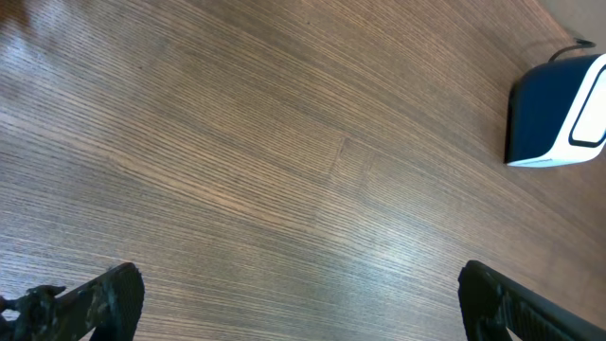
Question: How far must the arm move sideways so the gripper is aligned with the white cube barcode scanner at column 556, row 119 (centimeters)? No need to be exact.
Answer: 26cm right

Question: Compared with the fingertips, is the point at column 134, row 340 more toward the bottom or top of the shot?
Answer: bottom

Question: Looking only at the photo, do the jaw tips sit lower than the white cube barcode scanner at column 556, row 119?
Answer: yes

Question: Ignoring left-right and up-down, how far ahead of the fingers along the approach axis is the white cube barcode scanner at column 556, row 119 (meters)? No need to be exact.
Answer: 0.24m

